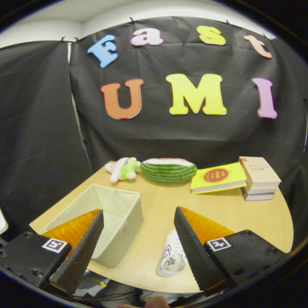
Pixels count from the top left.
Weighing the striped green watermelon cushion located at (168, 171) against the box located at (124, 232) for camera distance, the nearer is the box.
